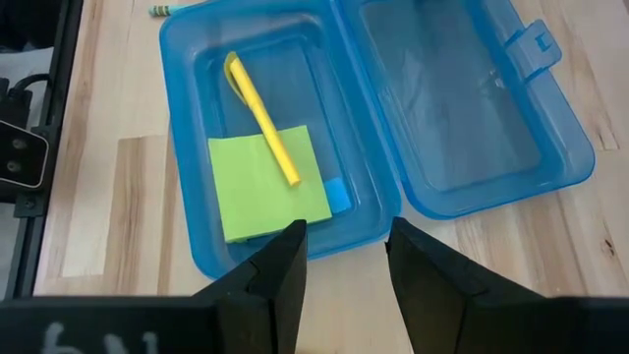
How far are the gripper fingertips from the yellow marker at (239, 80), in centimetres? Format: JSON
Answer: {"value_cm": 19.3}
